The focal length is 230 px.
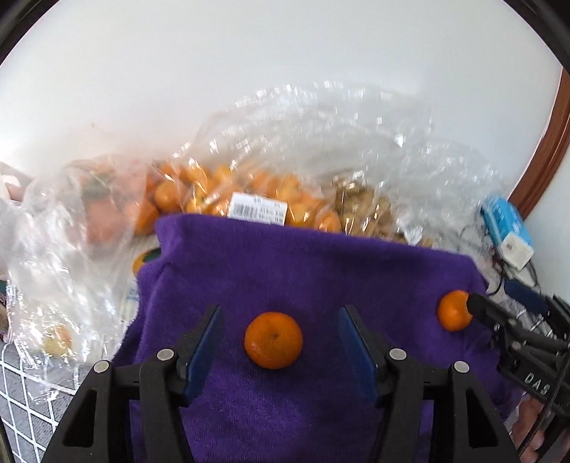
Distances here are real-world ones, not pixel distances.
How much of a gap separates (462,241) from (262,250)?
0.30 m

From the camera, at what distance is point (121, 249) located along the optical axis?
0.16m

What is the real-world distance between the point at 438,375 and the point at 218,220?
18.8cm

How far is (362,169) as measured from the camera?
25.7 cm

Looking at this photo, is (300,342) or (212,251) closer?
(300,342)

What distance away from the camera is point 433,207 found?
251 millimetres

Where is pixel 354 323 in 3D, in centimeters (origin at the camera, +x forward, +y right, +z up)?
(9.1, 3.0, -3.9)

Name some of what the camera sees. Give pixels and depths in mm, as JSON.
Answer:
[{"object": "purple towel", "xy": [323, 270], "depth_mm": 209}]

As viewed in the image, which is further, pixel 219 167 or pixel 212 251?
pixel 219 167

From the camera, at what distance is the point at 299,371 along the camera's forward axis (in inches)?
5.84

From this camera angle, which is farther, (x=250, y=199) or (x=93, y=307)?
(x=250, y=199)

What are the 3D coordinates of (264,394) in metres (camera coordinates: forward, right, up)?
(0.132, -0.014, -0.112)

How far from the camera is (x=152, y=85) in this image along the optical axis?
0.669 feet

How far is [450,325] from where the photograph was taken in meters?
0.17

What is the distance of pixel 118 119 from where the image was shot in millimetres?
221

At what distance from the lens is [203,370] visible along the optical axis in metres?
0.07

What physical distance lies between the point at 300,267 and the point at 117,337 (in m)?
0.17

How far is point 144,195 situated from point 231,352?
16.3cm
